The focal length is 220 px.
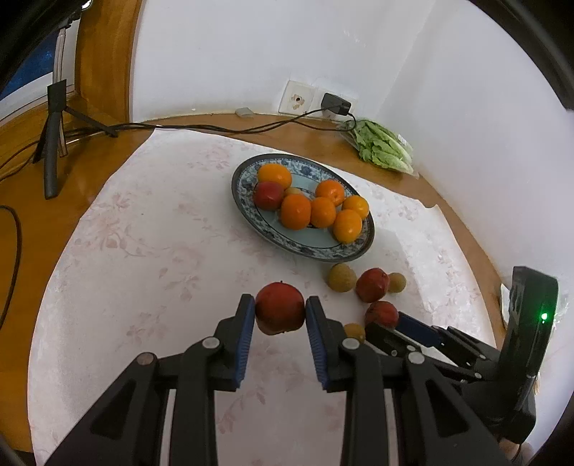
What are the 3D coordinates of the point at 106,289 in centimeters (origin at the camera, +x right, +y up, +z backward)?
(-13.4, -3.5, -13.0)

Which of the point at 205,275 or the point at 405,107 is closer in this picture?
the point at 205,275

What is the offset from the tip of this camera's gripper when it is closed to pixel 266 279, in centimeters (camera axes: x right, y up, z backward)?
(-1.0, 0.6, -5.5)

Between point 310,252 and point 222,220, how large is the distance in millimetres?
90

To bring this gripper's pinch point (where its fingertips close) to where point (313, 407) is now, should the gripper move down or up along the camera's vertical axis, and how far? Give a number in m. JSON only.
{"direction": "down", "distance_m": 0.085}

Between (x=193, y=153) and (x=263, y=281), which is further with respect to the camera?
(x=193, y=153)

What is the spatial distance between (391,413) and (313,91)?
0.613m

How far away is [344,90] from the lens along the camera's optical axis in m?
0.485

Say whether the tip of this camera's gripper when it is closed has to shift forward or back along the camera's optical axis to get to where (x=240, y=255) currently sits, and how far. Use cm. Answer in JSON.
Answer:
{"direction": "forward", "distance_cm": 6.1}

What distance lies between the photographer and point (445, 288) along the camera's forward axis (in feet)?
0.851

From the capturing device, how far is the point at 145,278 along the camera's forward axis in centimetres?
14.9

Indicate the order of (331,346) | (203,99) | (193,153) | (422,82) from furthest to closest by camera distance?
1. (422,82)
2. (203,99)
3. (193,153)
4. (331,346)

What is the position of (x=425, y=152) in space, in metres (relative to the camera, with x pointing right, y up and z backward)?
(0.475, 0.301, -0.547)

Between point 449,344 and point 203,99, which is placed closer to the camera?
point 449,344

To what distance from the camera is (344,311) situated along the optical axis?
0.190m

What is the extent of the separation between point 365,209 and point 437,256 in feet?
0.607

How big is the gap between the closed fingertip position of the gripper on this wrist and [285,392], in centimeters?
7.1

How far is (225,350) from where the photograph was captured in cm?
7.5

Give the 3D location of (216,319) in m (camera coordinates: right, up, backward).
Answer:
(-0.046, -0.055, -0.151)

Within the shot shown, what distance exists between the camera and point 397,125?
1.938ft

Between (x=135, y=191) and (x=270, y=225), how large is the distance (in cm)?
15.2

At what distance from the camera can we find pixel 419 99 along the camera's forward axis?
0.481 meters

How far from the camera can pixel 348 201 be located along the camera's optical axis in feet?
0.799

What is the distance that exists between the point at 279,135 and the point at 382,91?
49.0 cm

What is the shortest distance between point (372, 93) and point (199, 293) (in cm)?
74.4

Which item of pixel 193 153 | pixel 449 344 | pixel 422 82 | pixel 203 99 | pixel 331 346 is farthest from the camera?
pixel 422 82

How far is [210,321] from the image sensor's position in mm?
149
